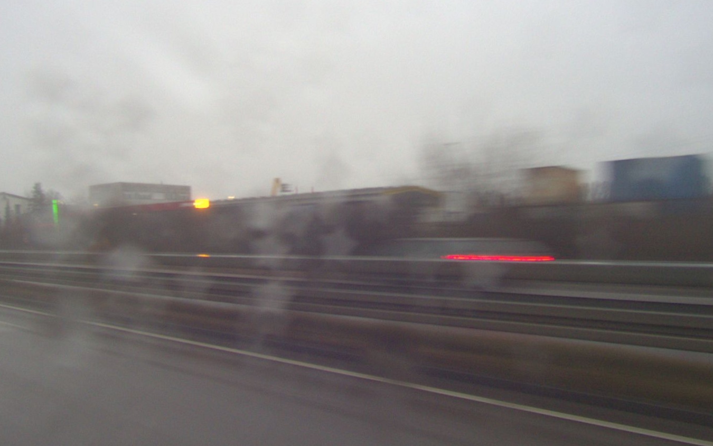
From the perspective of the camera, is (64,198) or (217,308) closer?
(217,308)

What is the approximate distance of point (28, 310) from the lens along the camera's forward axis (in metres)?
10.6

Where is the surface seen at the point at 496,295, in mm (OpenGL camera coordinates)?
(1656, -843, -6524)

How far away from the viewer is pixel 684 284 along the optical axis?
497 centimetres

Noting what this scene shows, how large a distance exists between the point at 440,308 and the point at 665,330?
7.10 feet

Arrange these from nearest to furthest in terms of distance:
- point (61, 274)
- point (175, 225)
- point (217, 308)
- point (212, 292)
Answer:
point (212, 292) → point (217, 308) → point (61, 274) → point (175, 225)

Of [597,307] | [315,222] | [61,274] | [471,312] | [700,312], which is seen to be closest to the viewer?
[700,312]

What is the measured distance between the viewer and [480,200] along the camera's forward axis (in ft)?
72.5

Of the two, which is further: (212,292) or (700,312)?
(212,292)

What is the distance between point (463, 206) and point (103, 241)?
27.4 meters

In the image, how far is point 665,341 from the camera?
4854 millimetres

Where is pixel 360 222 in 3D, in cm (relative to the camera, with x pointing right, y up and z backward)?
(14, 3, -2510)

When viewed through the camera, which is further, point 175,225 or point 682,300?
point 175,225

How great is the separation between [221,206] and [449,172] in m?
42.6

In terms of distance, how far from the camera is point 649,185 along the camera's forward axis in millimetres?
34348

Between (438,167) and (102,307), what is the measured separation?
17.5 metres

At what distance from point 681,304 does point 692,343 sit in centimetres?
51

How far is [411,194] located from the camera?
80.7ft

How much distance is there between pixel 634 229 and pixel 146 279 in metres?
15.8

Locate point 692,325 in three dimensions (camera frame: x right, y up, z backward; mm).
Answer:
(2827, -846, -4780)

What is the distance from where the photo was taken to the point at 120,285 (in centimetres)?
992

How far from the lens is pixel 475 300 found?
19.5ft

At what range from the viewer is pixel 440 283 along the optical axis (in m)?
6.56
